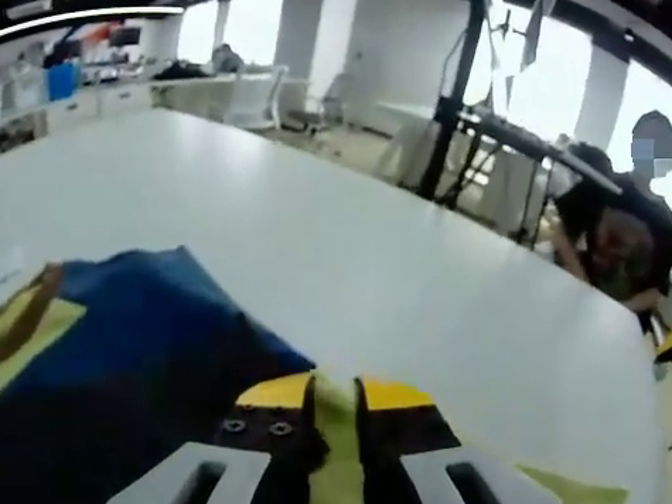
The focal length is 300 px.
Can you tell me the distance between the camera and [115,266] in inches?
6.89

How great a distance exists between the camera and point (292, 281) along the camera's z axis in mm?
216

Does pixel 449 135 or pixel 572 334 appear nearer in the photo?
pixel 572 334

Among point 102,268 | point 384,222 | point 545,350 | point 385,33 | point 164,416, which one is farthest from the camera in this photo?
point 385,33

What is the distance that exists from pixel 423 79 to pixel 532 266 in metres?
4.339

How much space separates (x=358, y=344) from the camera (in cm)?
17.8

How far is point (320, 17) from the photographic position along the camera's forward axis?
3.015 metres

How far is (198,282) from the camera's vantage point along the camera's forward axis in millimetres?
181

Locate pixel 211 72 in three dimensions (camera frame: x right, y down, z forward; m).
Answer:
(-1.092, -1.573, 2.140)

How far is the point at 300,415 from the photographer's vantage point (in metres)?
0.080

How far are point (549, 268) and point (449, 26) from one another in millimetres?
4517

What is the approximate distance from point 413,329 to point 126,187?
0.340 meters

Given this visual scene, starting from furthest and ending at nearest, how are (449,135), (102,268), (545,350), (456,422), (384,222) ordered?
(449,135) → (384,222) → (545,350) → (102,268) → (456,422)

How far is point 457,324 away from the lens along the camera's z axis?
207 mm

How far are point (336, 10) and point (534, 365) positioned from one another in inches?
174.47

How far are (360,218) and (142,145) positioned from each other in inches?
15.93

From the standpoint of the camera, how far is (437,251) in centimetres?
29.3

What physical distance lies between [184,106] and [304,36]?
1.942 m

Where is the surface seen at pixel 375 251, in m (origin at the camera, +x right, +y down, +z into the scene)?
(0.036, -0.001, 0.271)

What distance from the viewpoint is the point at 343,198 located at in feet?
1.159

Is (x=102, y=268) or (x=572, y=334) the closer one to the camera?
(x=102, y=268)

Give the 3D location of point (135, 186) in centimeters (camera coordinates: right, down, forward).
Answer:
(-24.0, -7.8, 29.6)

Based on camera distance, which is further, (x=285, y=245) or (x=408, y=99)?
(x=408, y=99)
